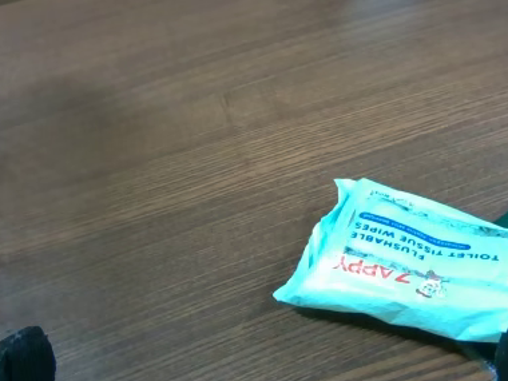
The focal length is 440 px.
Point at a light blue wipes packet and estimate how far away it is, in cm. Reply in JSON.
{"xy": [408, 262], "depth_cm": 18.3}
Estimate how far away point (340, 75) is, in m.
0.331
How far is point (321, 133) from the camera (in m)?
0.291
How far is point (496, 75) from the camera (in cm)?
31.0
